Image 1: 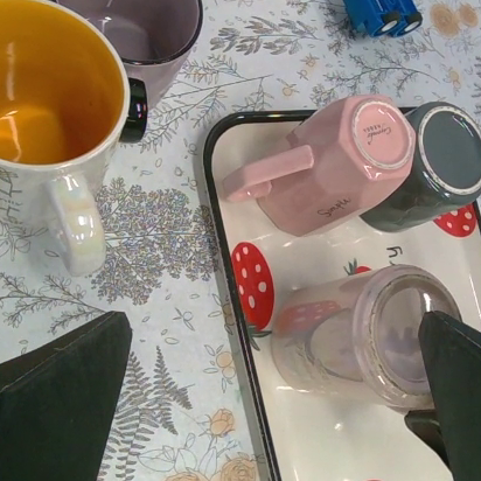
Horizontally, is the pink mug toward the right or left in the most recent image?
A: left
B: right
B
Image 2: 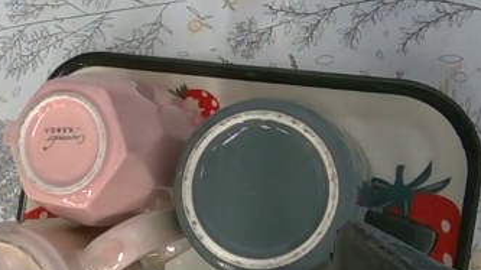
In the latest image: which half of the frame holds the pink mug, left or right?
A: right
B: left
B
